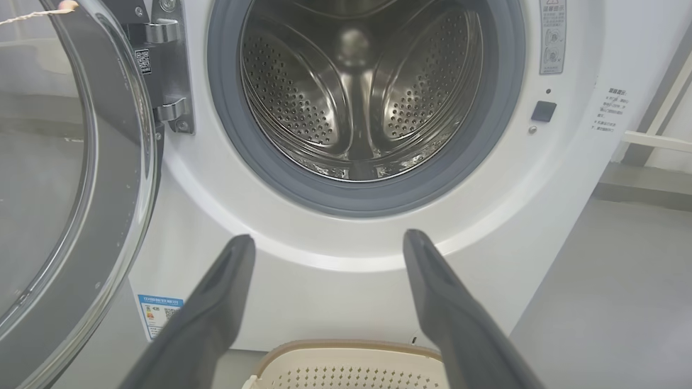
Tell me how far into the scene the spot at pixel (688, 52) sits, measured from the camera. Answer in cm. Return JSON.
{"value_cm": 120.0}
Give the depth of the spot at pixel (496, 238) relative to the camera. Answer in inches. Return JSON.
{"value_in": 17.9}
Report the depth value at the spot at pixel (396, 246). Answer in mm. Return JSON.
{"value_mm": 479}
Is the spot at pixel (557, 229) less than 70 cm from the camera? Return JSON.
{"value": true}
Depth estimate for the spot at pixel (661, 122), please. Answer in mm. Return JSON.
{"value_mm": 1333}
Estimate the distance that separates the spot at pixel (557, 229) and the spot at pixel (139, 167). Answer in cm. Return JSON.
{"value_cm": 47.3}
